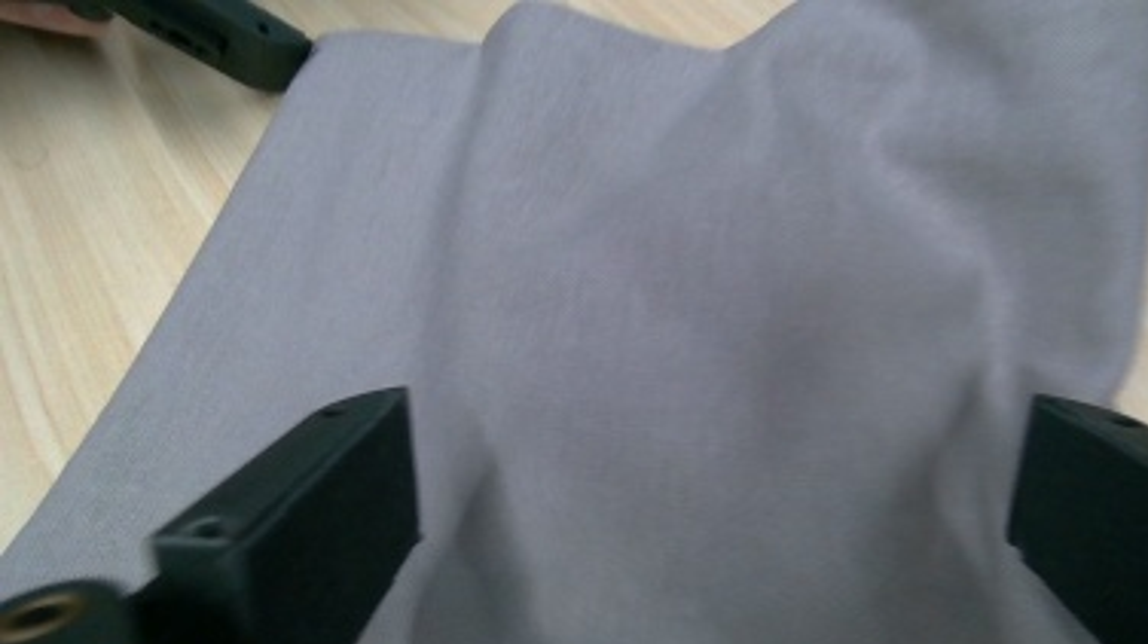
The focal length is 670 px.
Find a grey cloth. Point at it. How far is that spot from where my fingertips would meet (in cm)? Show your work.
Where the fingertips would meet: at (698, 404), depth ≈ 11.2 cm
Grey cloth: at (722, 276), depth ≈ 15.7 cm
Forward = object depth - fingertip depth = 15.7 - 11.2 = 4.5 cm
Right of the fingertips ≈ 0.9 cm
Down from the fingertips ≈ -2.8 cm
Straight-line distance = sqrt(forward^2 + right^2 + down^2) = sqrt(4.5^2 + 0.9^2 + (-2.8)^2) = 5.4 cm
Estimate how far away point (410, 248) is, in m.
0.169
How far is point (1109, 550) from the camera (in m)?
0.078
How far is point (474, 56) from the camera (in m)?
0.199
